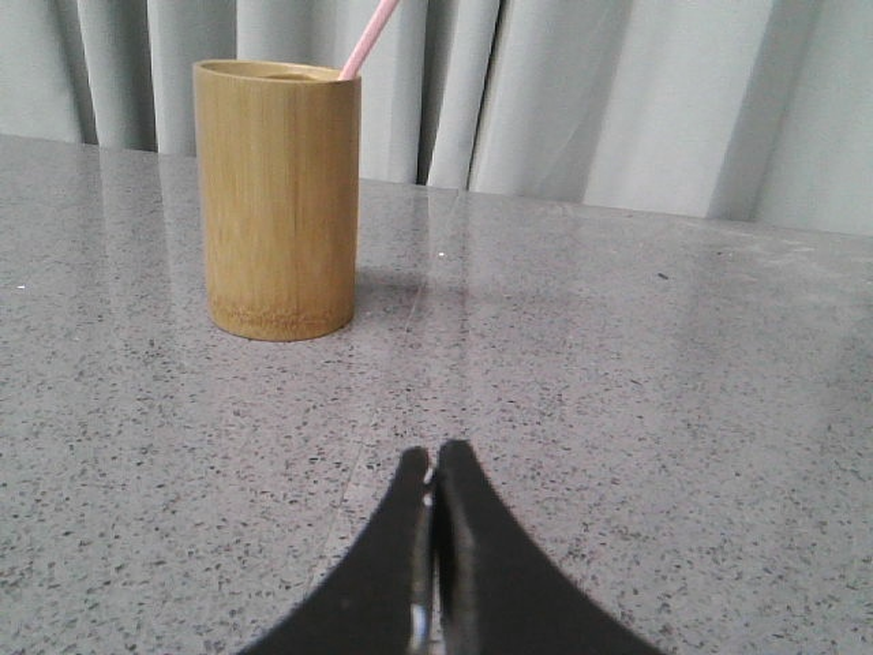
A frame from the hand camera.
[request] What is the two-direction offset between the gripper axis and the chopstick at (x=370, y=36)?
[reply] Move 33 mm left and 81 mm up.
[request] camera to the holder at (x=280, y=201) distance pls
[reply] I'd estimate 308 mm.
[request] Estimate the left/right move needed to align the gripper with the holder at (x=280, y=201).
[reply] Something like 74 mm left.
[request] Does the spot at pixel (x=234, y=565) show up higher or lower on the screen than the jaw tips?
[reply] The spot at pixel (x=234, y=565) is lower in the image.
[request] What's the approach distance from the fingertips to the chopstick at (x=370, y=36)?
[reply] 238 mm in the pointing direction.
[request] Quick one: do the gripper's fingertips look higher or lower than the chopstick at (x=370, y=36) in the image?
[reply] The gripper's fingertips are lower in the image.
